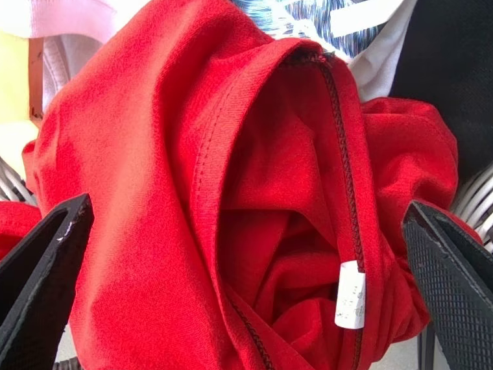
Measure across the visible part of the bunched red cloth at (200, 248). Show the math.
Actual size: about 16.1 cm
Opposite edges: (83, 367), (357, 92)
Apparent size = sqrt((357 - 83)^2 + (367 - 92)^2) = 388 px
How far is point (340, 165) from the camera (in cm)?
17.8
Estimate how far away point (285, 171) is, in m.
0.160
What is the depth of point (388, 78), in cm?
19.7
